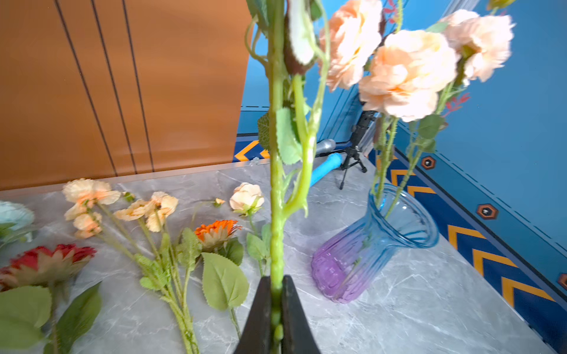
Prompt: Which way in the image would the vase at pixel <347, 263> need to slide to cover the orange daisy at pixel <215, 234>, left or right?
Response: left

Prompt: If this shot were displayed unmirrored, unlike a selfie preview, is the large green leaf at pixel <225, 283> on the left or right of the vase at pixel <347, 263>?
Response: left

